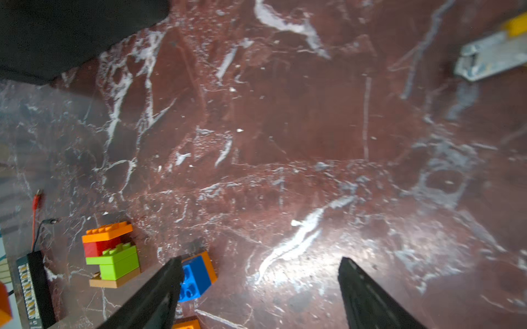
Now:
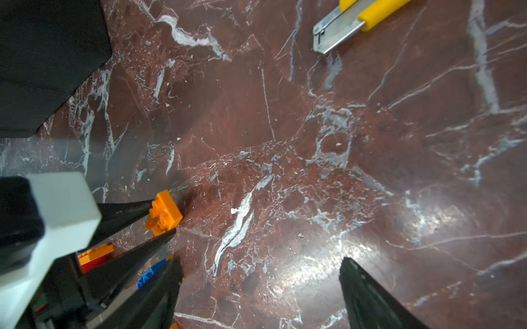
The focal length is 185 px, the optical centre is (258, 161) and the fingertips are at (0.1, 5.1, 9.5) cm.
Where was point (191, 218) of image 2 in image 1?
[238, 218]
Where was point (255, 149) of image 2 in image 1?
[338, 164]
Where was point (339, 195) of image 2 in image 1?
[435, 236]
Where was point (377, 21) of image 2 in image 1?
out of view
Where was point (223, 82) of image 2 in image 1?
[312, 80]
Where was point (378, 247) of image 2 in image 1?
[471, 300]
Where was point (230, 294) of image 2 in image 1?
[271, 307]
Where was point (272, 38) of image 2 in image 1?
[390, 45]
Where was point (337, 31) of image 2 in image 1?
[495, 59]
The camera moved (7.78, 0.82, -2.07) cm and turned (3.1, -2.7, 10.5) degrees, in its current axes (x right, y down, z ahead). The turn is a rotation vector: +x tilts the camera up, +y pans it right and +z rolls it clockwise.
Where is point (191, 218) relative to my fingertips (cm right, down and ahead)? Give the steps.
In image 1: (238, 218)
Lens distortion: small
Corrected for the turn = (238, 218) rotated by (-3.1, 2.7, -10.5) degrees = (258, 231)
Disparity in x = 258 − 191 = 67 px
Pixels from centre = 258 − 258 = 0 px
Depth = (focal length × move right − pixels from centre × move ahead) / disparity = (185 × 7.78 − 0 × (-2.07)) / 67 = (1439.3 − 0) / 67 = 1439.3 / 67 = 21.5 cm
Right of the camera ≈ -7.8 cm
Down from the camera ≈ 6.1 cm
Offset = (right, down, depth) − fingertips = (-7.8, 6.1, 21.5) − (0.1, 5.1, 9.5) = (-7.9, 1.0, 12.0) cm
If I closed now, would that point be between the fingertips? no
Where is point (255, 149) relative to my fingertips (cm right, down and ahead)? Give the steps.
In image 1: (338, 164)
Lens distortion: small
Corrected for the turn = (338, 164) rotated by (-3.1, 2.7, -10.5) degrees = (349, 158)
Disparity in x = 349 − 255 = 94 px
Pixels from centre = 349 − 258 = 91 px
Depth = (focal length × move right − pixels from centre × move ahead) / disparity = (185 × 7.78 − 91 × (-2.07)) / 94 = (1439.3 − (-188.37)) / 94 = 1627.67 / 94 = 17.3 cm
Right of the camera = (x − centre x) × depth / focal length = (255 − 258) × 17.3 / 185 = -0.3 cm
Down from the camera = (y − centre y) × depth / focal length = (149 − 161) × 17.3 / 185 = -1.1 cm
Offset = (right, down, depth) − fingertips = (-0.3, -1.1, 17.3) − (0.1, 5.1, 9.5) = (-0.4, -6.2, 7.8) cm
If I closed now, would that point be between the fingertips? no
